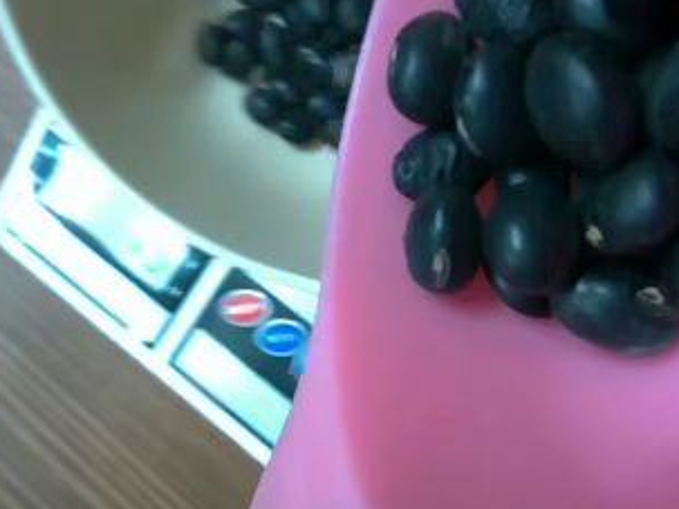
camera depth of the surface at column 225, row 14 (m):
0.188
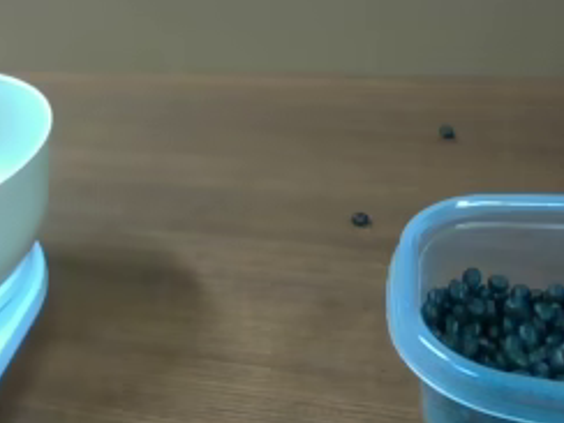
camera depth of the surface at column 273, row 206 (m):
0.465
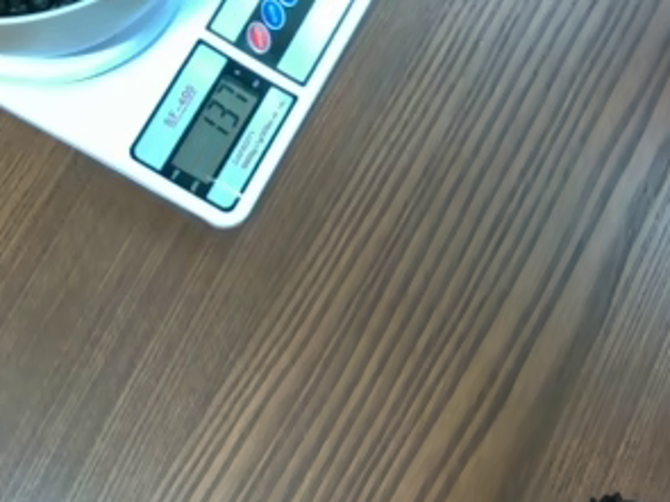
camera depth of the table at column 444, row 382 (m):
0.353
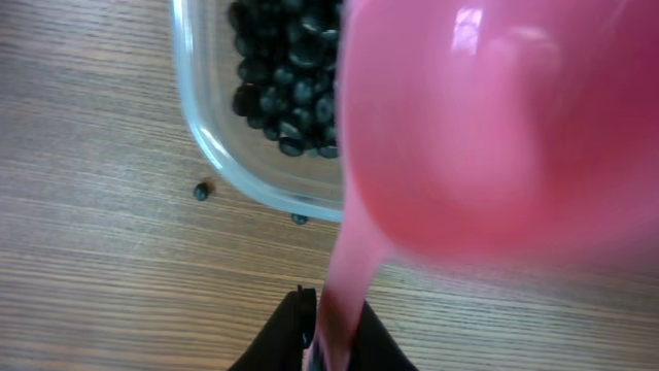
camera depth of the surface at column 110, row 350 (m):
0.267
